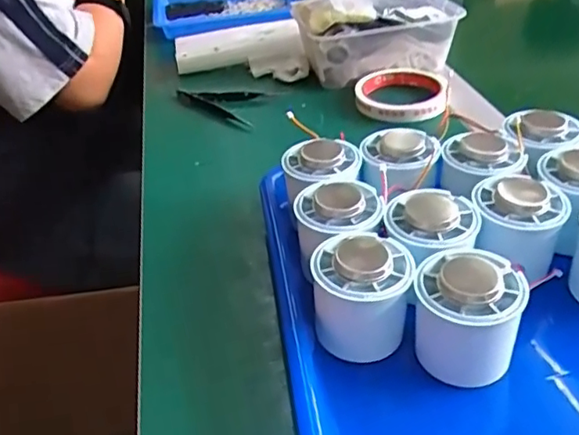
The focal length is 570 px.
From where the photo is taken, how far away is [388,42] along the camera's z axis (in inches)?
23.38

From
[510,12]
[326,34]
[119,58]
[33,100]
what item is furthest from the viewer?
[510,12]

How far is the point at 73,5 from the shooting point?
2.282 feet

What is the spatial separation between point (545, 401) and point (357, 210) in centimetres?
14.3

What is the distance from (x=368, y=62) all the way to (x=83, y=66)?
1.086 feet

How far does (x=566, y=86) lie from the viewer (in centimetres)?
188.0

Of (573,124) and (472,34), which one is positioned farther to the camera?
(472,34)

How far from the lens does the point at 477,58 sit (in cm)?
159.7

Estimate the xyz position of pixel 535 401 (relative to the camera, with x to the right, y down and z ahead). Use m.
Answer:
(0.126, 0.095, 0.295)

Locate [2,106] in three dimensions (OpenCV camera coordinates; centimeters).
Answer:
(-33.1, -12.8, 66.3)

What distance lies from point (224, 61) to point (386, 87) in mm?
206

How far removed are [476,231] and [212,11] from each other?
0.622 metres

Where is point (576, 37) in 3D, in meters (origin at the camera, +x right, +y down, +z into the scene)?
(0.827, -0.520, 1.655)

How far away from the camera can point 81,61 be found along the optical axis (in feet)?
2.188

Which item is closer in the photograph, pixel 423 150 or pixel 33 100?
pixel 423 150

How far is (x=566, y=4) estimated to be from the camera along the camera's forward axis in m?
1.511

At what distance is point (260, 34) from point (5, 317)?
20.60 inches

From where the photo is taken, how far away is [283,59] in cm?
65.0

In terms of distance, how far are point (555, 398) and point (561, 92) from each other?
6.057 ft

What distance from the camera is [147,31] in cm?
79.2

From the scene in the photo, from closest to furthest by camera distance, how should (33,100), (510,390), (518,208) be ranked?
(510,390) → (518,208) → (33,100)

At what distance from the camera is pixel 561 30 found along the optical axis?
1.608m

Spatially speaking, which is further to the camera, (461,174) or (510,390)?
(461,174)
